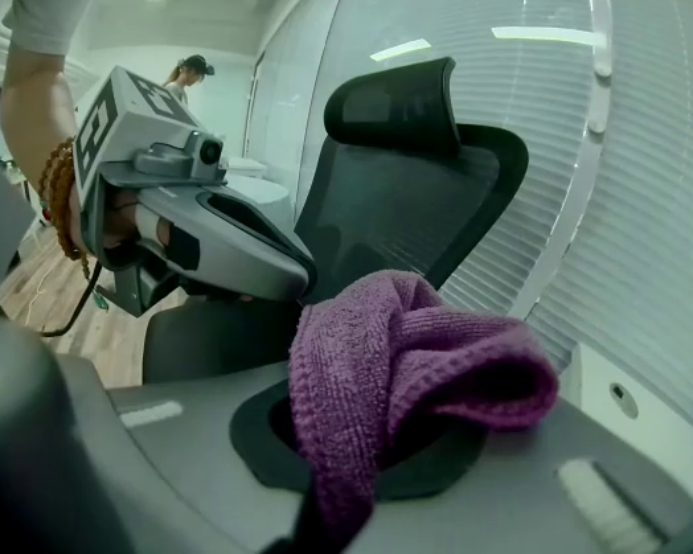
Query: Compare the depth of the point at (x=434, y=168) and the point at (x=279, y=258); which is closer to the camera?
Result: point at (x=279, y=258)
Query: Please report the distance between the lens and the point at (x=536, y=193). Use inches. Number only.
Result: 10.0
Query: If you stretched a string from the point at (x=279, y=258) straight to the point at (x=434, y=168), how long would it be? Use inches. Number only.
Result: 13.2
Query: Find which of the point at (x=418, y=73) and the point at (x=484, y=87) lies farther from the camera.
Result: point at (x=484, y=87)
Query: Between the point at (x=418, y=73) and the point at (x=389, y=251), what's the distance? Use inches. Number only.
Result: 13.1
